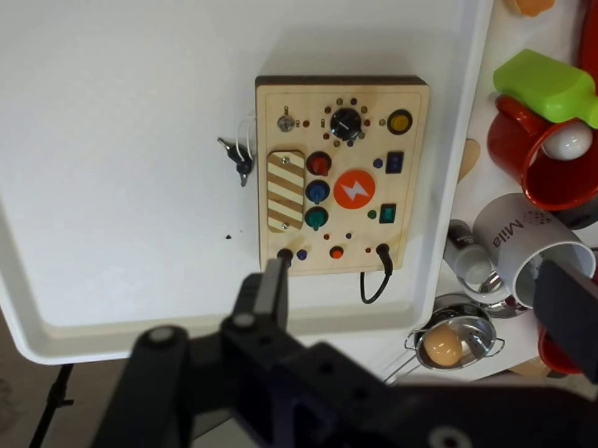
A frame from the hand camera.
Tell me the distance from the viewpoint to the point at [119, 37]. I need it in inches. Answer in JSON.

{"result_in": 14.4}

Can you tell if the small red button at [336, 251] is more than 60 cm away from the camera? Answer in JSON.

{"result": false}

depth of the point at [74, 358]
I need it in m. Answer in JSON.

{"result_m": 0.503}

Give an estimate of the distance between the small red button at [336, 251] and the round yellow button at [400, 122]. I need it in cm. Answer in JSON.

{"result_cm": 14.1}

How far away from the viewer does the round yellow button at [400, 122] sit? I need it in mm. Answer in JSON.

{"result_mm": 398}

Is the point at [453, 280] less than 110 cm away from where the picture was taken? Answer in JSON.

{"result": true}

